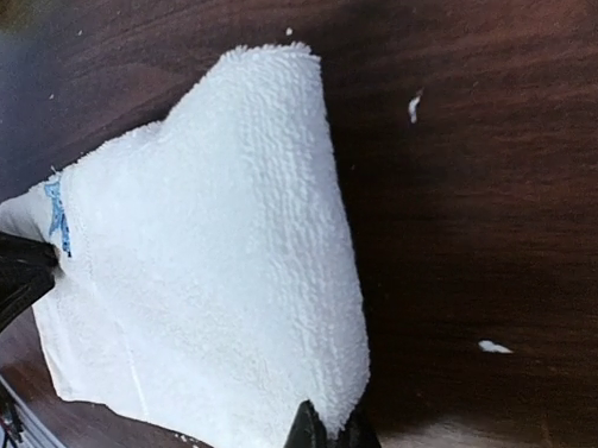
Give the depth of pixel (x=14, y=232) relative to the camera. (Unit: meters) 0.22 meters.
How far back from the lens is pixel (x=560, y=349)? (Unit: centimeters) 9 centimeters.
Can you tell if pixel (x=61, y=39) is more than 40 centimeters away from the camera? No.
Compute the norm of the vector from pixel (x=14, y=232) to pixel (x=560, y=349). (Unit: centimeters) 29 centimeters.
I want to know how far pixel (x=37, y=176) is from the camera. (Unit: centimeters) 23 centimeters.
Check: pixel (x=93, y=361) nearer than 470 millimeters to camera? Yes.
